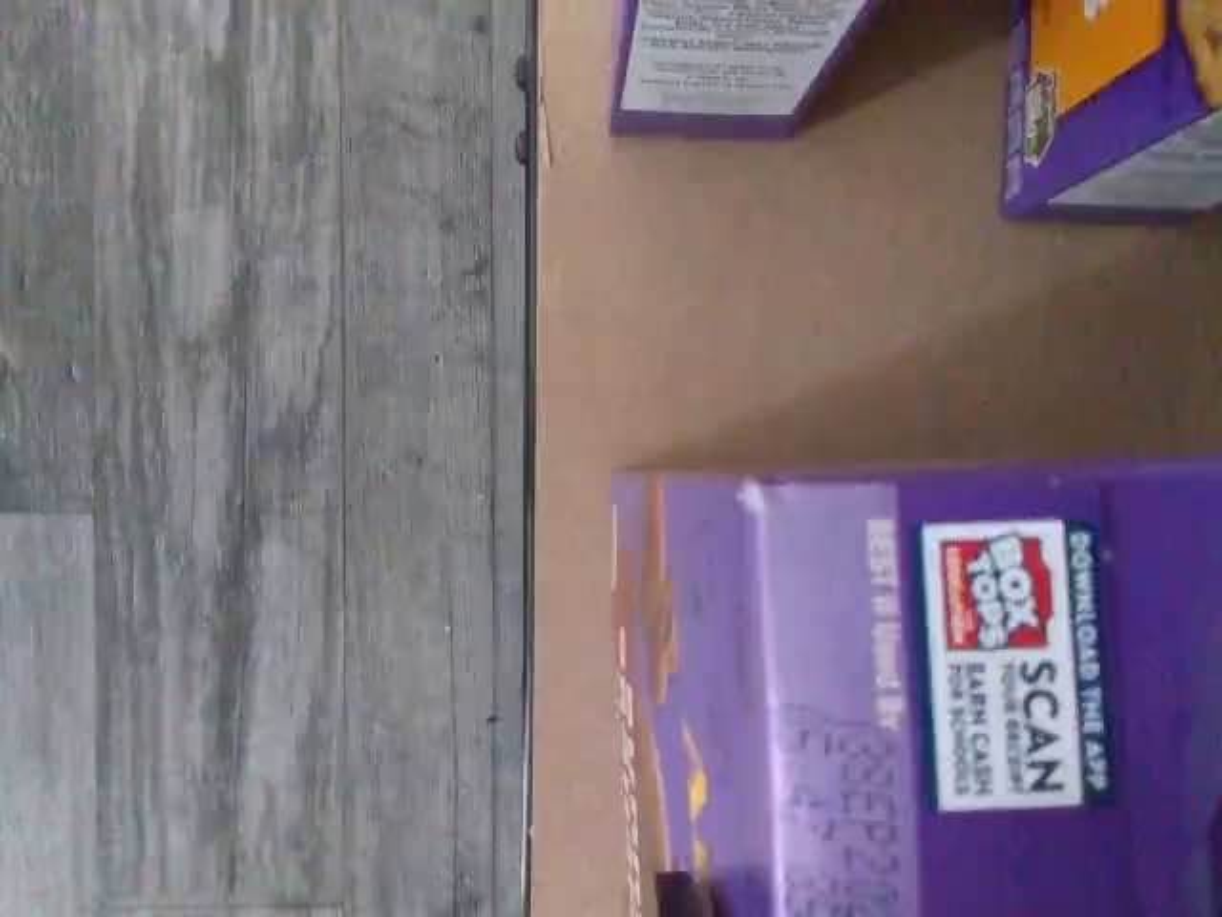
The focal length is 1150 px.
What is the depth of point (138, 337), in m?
0.360
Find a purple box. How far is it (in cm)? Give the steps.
Location: (707, 67)
Opposite edges: (615, 69), (831, 69)
Apparent span = 831 - 615 = 216 px
Physical span: about 4.6 cm
Distance = focal length * physical span / apparent span = 1150 * 4.6 / 216 = 24.5 cm
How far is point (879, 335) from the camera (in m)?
0.305
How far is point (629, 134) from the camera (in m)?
0.299
